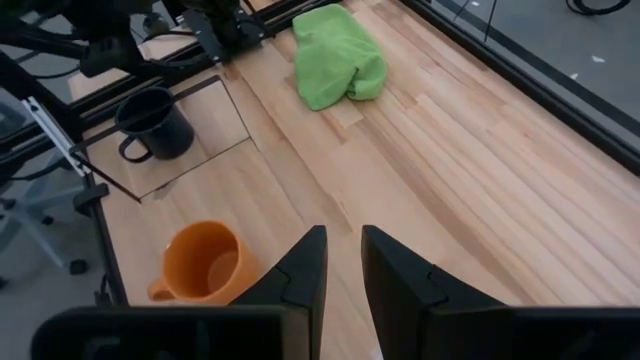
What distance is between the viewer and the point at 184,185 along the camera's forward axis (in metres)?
0.50

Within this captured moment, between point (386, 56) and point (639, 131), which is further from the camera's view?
point (639, 131)

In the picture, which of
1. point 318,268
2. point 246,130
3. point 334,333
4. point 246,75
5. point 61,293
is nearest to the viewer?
point 318,268

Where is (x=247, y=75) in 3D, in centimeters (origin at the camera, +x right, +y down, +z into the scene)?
(-14.6, -21.9, 66.4)

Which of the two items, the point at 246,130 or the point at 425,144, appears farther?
the point at 246,130

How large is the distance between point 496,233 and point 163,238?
1.573 ft

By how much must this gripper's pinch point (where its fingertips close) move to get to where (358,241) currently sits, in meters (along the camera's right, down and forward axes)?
(0.047, 0.067, 0.360)

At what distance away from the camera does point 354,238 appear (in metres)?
0.47

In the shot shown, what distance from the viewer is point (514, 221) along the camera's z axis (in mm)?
458

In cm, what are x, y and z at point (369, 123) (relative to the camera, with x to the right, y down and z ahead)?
(8.9, -10.4, 57.0)

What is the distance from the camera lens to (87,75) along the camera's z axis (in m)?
0.42

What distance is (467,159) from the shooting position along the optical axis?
0.51 m

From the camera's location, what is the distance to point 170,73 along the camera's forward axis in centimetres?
66.0

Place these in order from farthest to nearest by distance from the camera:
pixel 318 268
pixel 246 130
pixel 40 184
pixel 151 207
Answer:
pixel 40 184, pixel 246 130, pixel 151 207, pixel 318 268

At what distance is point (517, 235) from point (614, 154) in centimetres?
20.7

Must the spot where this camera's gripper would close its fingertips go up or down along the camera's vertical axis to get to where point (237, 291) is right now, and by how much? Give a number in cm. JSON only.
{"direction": "down", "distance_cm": 9.8}

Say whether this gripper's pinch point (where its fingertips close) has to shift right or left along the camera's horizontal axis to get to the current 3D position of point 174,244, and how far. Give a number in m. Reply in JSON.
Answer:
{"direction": "left", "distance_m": 0.168}

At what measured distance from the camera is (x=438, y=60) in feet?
2.04

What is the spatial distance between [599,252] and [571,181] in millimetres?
107

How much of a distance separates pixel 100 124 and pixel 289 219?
18.80 inches

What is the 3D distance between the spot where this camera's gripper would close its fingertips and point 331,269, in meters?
0.36

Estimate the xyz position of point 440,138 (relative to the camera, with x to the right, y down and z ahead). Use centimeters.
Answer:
(20.2, -7.3, 53.8)

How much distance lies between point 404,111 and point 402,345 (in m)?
0.54

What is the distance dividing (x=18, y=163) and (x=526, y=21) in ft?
7.93

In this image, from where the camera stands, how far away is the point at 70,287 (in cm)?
140.0

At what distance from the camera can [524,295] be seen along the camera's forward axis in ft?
1.35

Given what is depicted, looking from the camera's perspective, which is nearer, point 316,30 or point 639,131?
point 316,30
